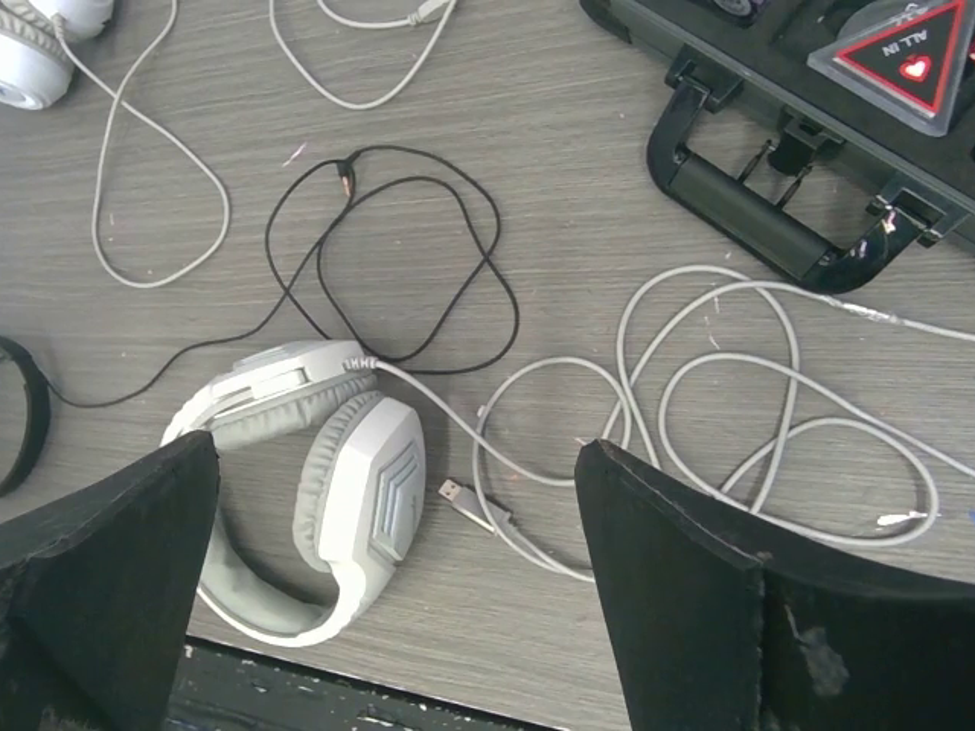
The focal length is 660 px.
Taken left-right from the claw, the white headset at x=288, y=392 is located 0.065 metres left.
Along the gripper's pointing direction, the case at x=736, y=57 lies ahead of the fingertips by 0.255 metres.
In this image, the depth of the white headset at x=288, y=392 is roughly 0.381 metres.
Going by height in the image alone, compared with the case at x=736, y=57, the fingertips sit lower.
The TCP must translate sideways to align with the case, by 0.171 metres right.
